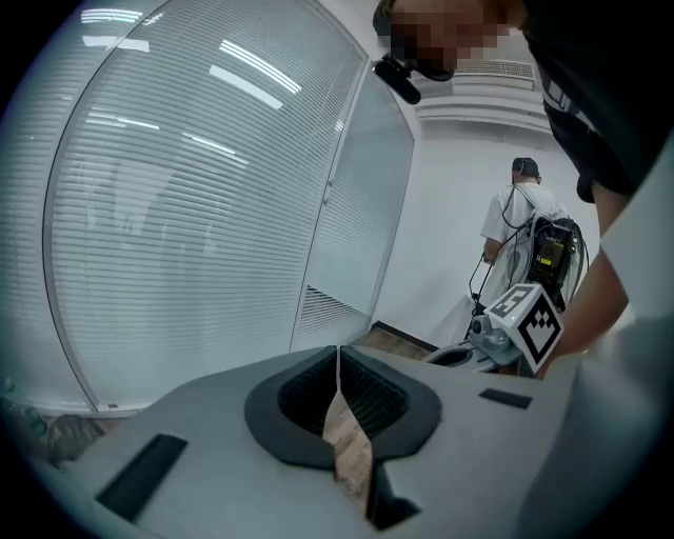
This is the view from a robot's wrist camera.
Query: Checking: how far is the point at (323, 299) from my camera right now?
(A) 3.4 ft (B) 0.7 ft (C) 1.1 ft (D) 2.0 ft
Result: (A)
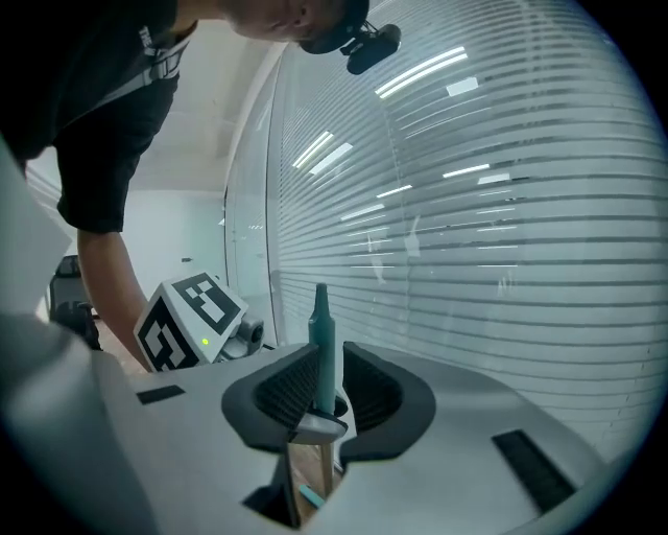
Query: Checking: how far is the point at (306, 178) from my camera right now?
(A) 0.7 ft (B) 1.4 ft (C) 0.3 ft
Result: (B)
